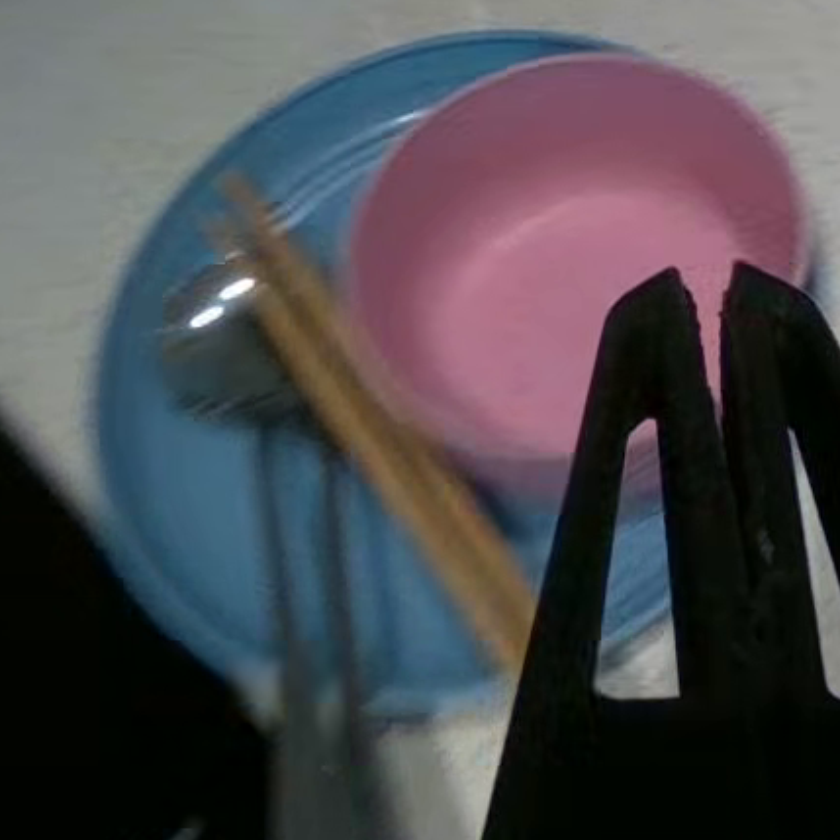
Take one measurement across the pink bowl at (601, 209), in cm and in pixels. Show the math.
True span ≈ 10.9 cm
Edge pixels: (390, 392), (733, 97)
Span in pixels = √((733 - 390)² + (392 - 97)²) = 452 px
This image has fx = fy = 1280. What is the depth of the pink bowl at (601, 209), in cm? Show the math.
Depth = focal length · true span / span in pixels = 1280 · 10.9 / 452 = 30.9 cm
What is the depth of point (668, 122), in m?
0.32
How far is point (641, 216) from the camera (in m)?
0.33
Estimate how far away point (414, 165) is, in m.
0.32
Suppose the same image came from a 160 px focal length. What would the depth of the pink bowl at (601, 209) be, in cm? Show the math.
Depth = focal length · true span / span in pixels = 160 · 10.9 / 452 = 3.9 cm
